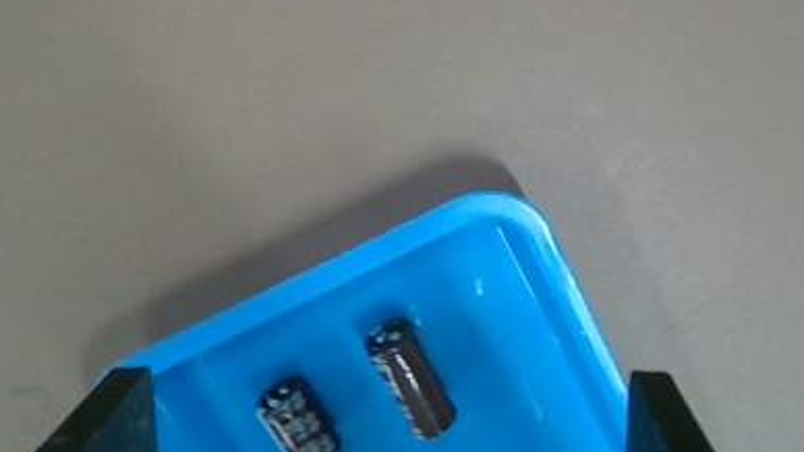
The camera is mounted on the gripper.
A puck slides from the tray at pixel (572, 301) horizontally toward the left border of the image. Will it go over the image's central vertical line?
yes
If something struck the tray at pixel (572, 301) on its right as seen in the photo, would the tray at pixel (572, 301) move toward the edge or the middle of the frame?
the middle
